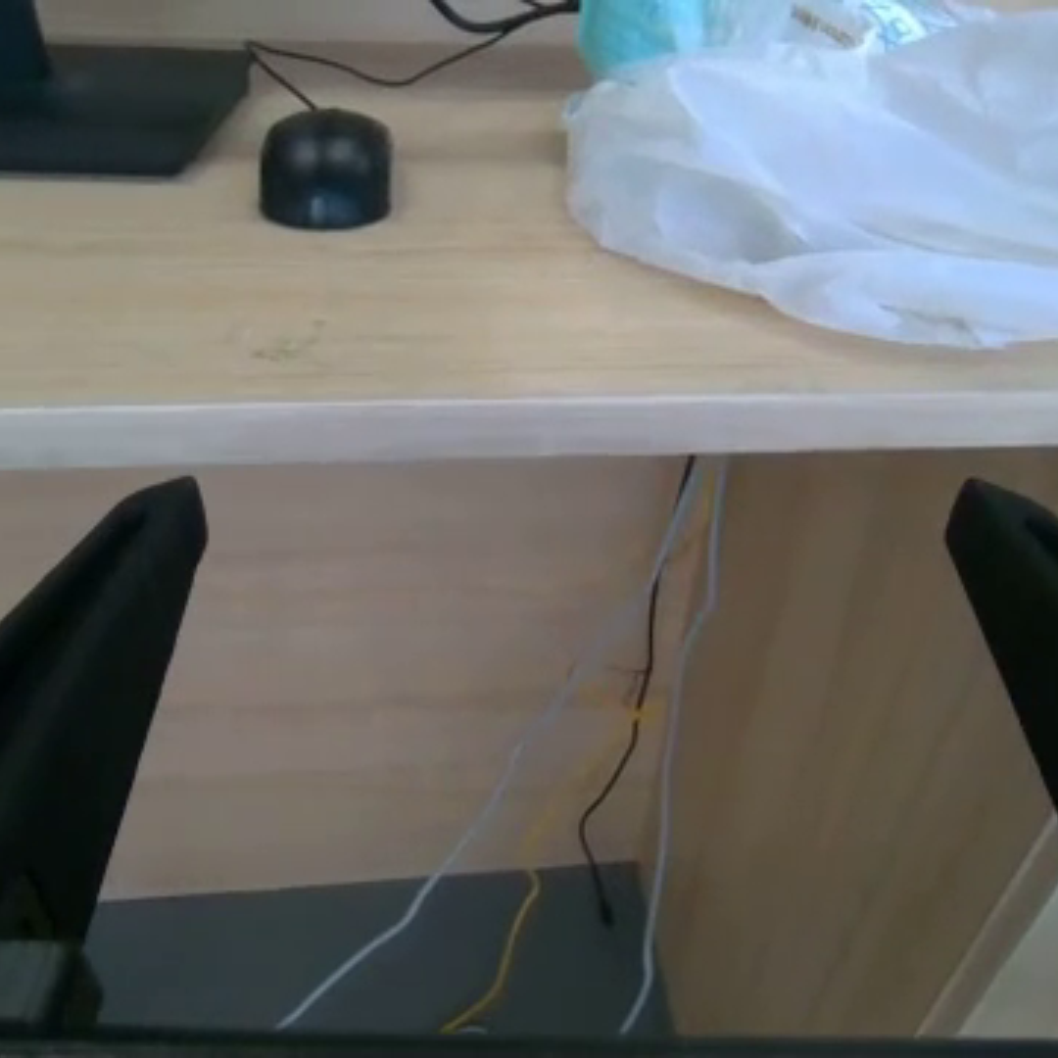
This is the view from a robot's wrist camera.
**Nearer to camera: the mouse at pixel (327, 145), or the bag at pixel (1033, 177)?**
bag

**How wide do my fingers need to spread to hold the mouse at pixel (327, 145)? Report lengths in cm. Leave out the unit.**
4.8

